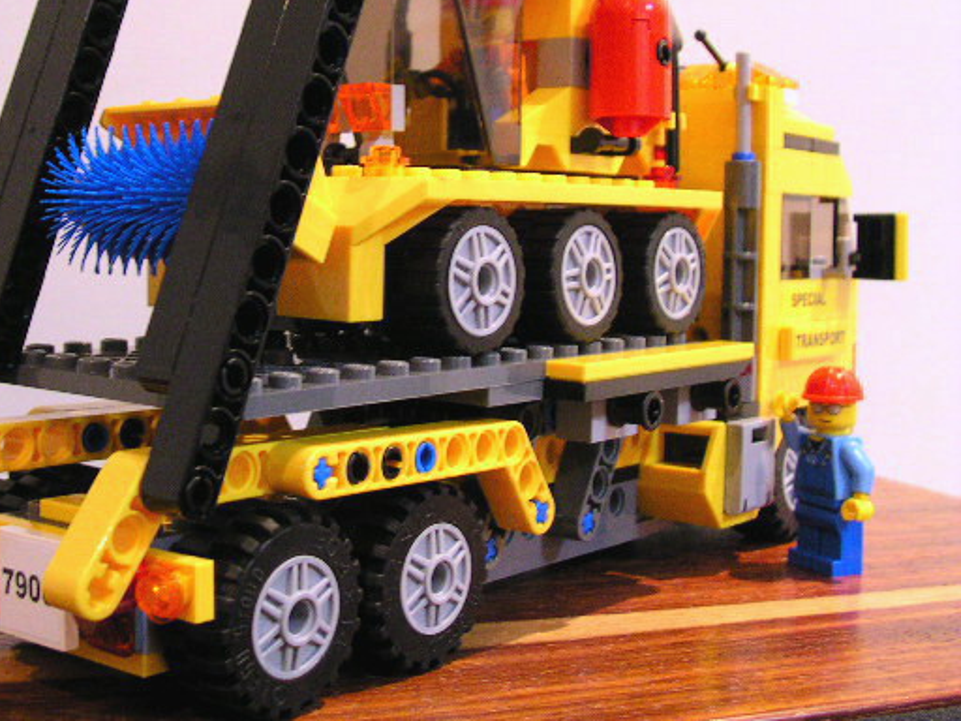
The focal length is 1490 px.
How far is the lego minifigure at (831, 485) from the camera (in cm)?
31.2
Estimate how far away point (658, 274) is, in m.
0.29
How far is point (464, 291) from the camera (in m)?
0.24
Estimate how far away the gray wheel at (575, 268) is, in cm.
27.2
